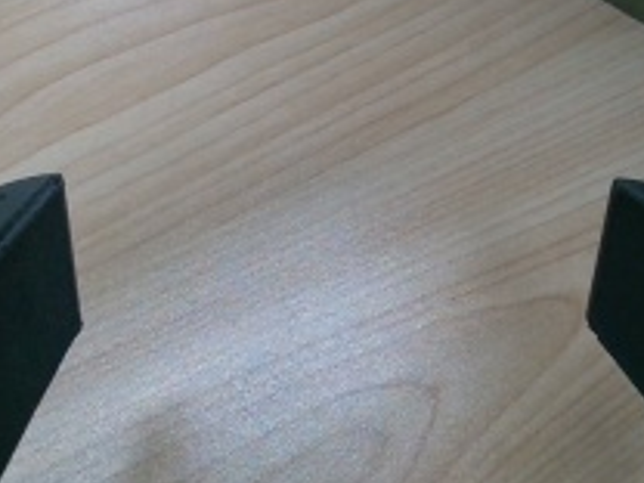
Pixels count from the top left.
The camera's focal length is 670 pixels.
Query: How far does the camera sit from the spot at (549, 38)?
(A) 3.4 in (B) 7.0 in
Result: (B) 7.0 in
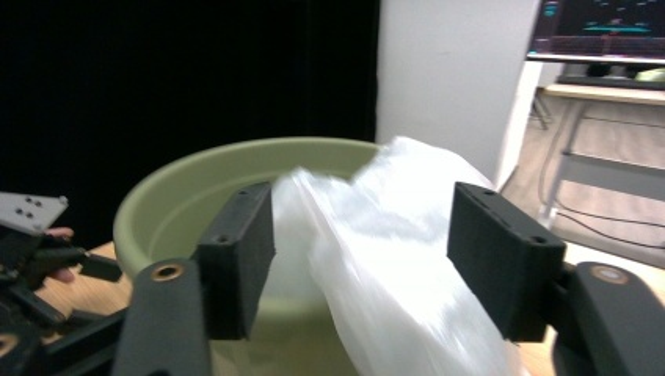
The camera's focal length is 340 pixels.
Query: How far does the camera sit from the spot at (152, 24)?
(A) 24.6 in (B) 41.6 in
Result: (B) 41.6 in
